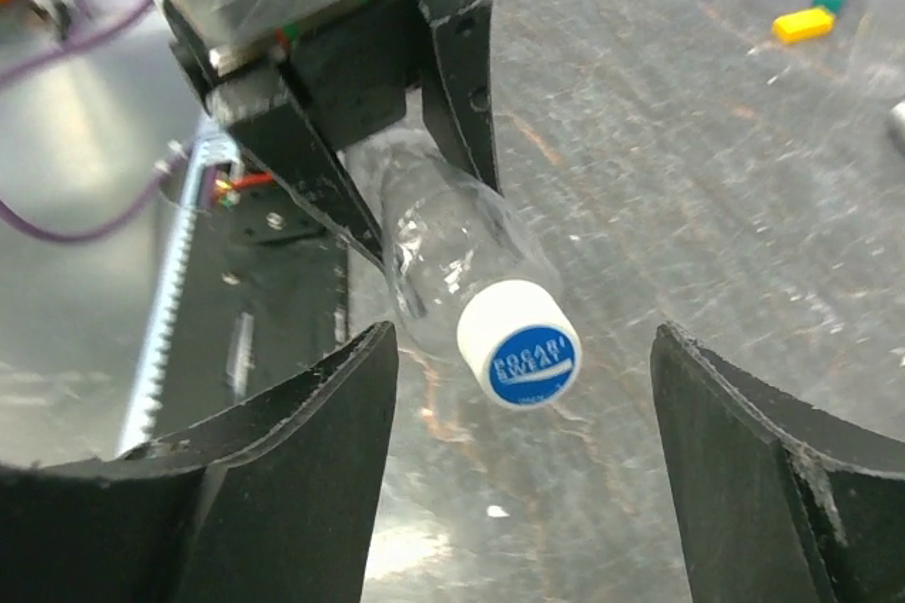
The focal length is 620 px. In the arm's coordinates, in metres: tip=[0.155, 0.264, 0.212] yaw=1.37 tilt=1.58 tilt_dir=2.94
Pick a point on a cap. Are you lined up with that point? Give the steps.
Cap: at (519, 342)
Spot straight below the gripper: (529, 364)
Gap right in the picture ≈ -0.002 m
Gap up in the picture ≈ 0.004 m
Picture right, in the arm's axes = (cos(yaw), sin(yaw)) = (cos(1.37), sin(1.37)) = (0.199, 0.980)
Picture up, in the arm's axes = (-sin(yaw), cos(yaw)) = (-0.980, 0.199)
Move = gap right * picture right + gap up * picture up = -0.002 * (0.199, 0.980) + 0.004 * (-0.980, 0.199) = (-0.004, -0.001) m
New position = tip + move = (0.155, 0.264) + (-0.004, -0.001) = (0.151, 0.263) m
Length of the move = sqrt((-0.004)^2 + (-0.001)^2) = 0.004 m
Lined up (within 0.02 m)? 0.004 < 0.02, so yes
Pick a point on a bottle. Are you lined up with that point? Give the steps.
Bottle: at (473, 278)
Spot straight below the gripper: (529, 364)
Gap right in the picture ≈ -0.017 m
Gap up in the picture ≈ 0.031 m
Picture right, in the arm's axes = (cos(yaw), sin(yaw)) = (cos(1.37), sin(1.37)) = (0.199, 0.980)
Picture up, in the arm's axes = (-sin(yaw), cos(yaw)) = (-0.980, 0.199)
Move = gap right * picture right + gap up * picture up = -0.017 * (0.199, 0.980) + 0.031 * (-0.980, 0.199) = (-0.034, -0.010) m
New position = tip + move = (0.155, 0.264) + (-0.034, -0.010) = (0.121, 0.254) m
Length of the move = sqrt((-0.034)^2 + (-0.010)^2) = 0.035 m
Lined up (within 0.02 m)? 0.035 >= 0.02, so no
